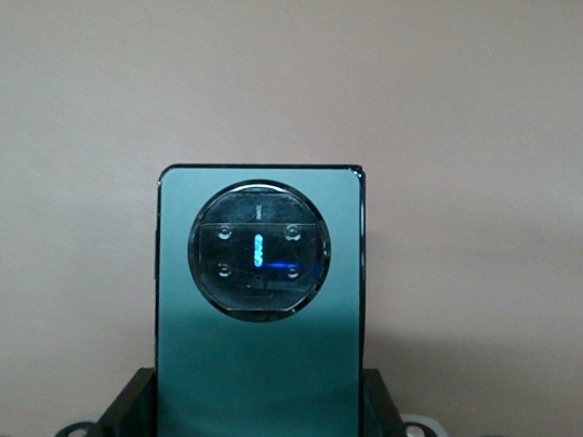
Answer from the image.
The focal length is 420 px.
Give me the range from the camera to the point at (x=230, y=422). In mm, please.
134 millimeters
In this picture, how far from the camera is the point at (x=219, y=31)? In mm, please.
233 millimeters
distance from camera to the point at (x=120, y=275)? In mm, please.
215 millimeters
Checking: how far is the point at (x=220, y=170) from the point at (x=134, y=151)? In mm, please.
104 millimeters
